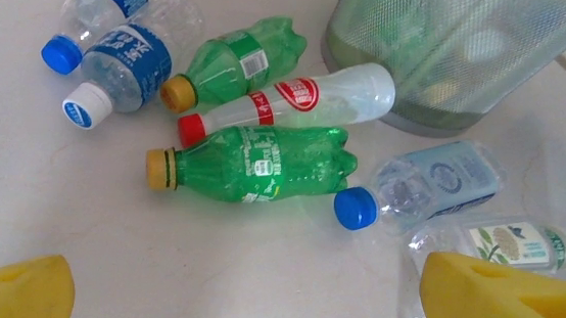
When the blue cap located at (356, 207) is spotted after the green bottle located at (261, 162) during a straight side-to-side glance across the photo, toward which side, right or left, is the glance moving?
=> right
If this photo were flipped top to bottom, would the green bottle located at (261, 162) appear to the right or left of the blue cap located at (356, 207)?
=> left
